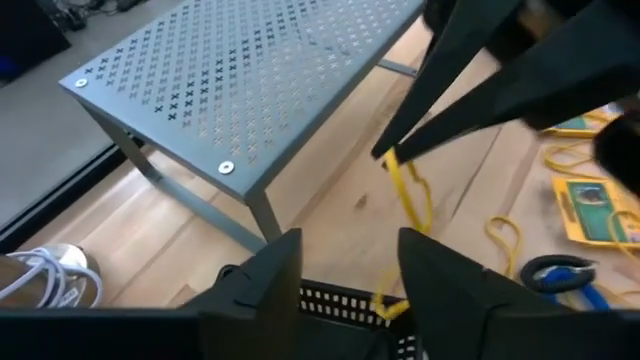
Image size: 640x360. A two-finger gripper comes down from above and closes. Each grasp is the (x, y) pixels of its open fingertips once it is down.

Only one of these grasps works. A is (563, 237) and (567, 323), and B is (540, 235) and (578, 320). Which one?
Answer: B

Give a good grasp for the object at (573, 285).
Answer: [[513, 291], [607, 261]]

